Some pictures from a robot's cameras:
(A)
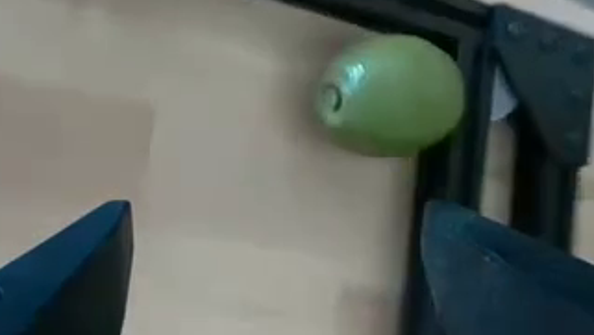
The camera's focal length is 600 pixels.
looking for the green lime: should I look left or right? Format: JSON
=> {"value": "right"}
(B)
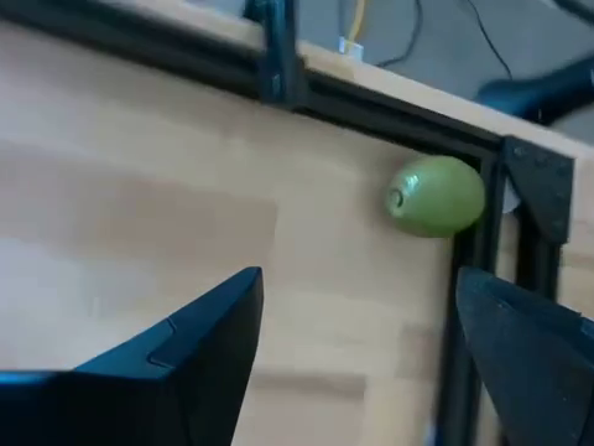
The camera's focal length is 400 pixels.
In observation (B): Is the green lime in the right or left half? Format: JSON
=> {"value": "right"}
